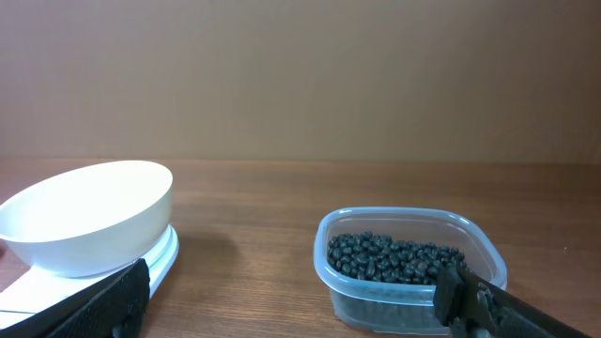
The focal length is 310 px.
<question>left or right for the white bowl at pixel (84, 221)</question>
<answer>In the photo, the white bowl at pixel (84, 221) is found to the left of the gripper.</answer>
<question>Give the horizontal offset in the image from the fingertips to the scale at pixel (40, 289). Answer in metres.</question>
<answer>Centering the tool tip on the scale at pixel (40, 289) calls for a sideways translation of 0.267 m left.</answer>
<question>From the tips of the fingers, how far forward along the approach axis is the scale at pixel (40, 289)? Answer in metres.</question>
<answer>The fingertips would draw even with the scale at pixel (40, 289) after a forward move of 0.158 m.</answer>
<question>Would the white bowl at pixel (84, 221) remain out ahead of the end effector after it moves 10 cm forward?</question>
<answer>Yes.</answer>
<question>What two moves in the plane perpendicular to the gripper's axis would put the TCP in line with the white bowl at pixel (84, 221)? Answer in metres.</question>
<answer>The sideways and vertical offset from the gripper's axis to the white bowl at pixel (84, 221) is 0.264 m left and 0.143 m down.</answer>
